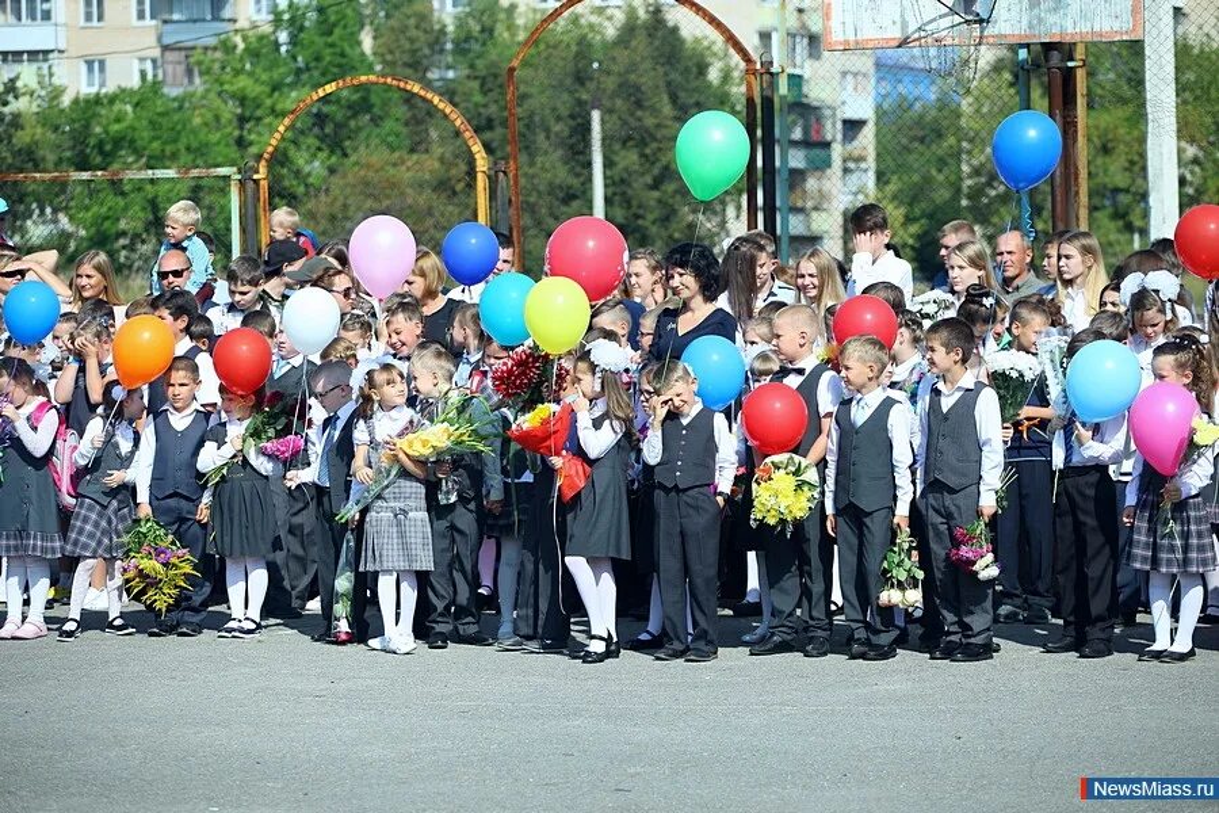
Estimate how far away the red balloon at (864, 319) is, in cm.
1829.9
